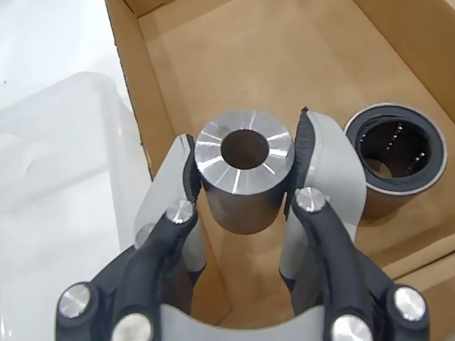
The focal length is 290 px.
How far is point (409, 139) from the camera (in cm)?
15.7
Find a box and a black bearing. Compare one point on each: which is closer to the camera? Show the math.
Box: at (271, 39), depth ≈ 27.0 cm
Black bearing: at (399, 194), depth ≈ 13.5 cm
Depths: 13.5 < 27.0
Closer: black bearing
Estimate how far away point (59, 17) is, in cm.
35.1
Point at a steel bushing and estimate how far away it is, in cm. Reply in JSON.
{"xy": [241, 192], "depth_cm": 10.1}
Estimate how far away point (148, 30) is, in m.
0.305
